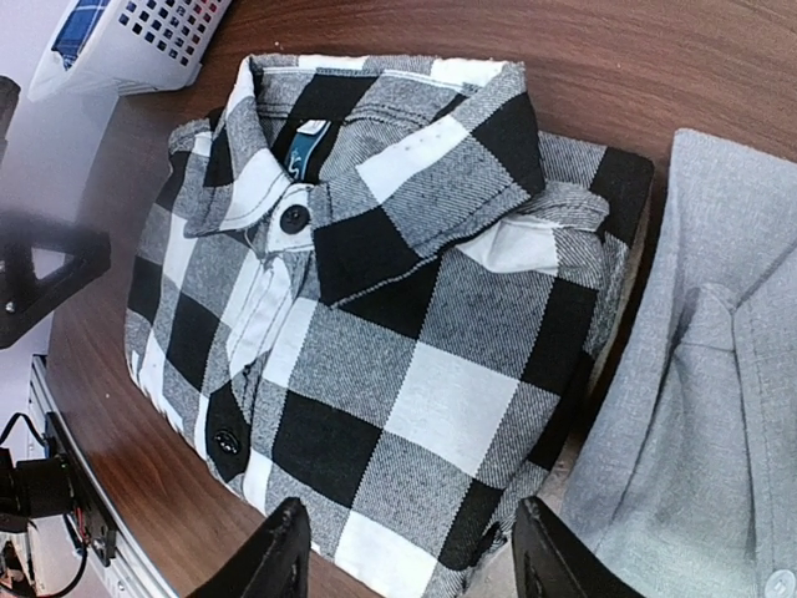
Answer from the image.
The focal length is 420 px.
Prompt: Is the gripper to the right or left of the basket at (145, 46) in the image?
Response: Right

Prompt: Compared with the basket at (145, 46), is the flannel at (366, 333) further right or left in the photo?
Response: Right

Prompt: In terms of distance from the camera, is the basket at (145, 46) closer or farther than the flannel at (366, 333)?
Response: Farther

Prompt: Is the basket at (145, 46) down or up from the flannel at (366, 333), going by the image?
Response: Up

